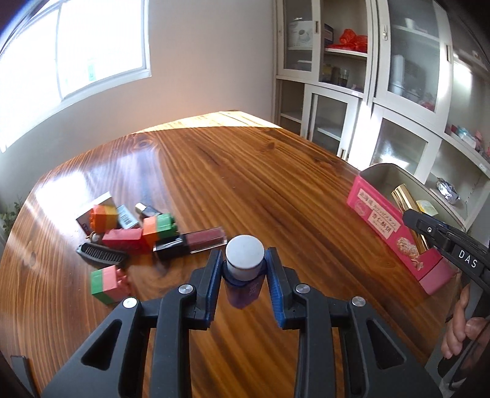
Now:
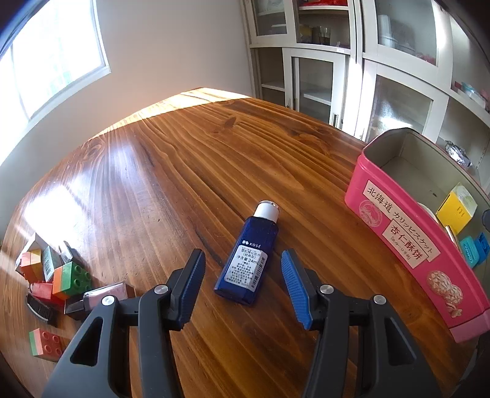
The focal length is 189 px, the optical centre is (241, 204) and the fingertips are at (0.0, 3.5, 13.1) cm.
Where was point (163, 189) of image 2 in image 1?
[233, 181]
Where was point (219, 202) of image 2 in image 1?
[275, 194]
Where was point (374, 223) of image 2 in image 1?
[363, 213]
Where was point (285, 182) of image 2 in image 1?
[312, 188]
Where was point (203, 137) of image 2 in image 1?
[253, 152]
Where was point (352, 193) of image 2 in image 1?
[351, 197]
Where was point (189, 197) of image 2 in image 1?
[255, 189]
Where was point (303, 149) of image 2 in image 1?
[322, 171]
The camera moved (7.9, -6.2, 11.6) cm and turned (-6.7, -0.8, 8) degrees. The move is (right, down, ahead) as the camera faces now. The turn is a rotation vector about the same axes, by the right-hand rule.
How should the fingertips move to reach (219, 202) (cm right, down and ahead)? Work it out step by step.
Match in image 1: (275, 194)
Lens distortion: small
With the camera's turn undone = (275, 194) rotated by (6.7, 0.8, -8) degrees = (275, 167)
Disparity in x = 275 − 219 = 56 px
Pixels from centre = 275 − 241 = 34 px
Depth = (focal length × move right − pixels from centre × move ahead) ÷ disparity = (189 × 7.9 − 34 × 11.6) ÷ 56 = (1493.1 − 394.4) ÷ 56 = 1098.7 ÷ 56 = 19.6 cm
Right of the camera = (x − centre x) × depth ÷ focal length = (219 − 241) × 19.6 ÷ 189 = -2.3 cm
Down from the camera = (y − centre y) × depth ÷ focal length = (202 − 204) × 19.6 ÷ 189 = -0.2 cm
From the fingertips = (right, down, depth) − fingertips = (-2.3, -0.2, 19.6) − (0.0, 3.5, 13.1) = (-2.3, -3.7, 6.5) cm
Between the fingers? no
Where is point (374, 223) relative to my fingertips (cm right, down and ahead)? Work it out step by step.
Match in image 1: (363, 213)
Lens distortion: too large to triangulate
Estimated depth ≈ 14.4 cm
Right of the camera ≈ 12.4 cm
Down from the camera ≈ 1.7 cm
From the fingertips = (right, down, depth) − fingertips = (12.4, 1.7, 14.4) − (0.0, 3.5, 13.1) = (12.4, -1.8, 1.3) cm
Between the fingers? no
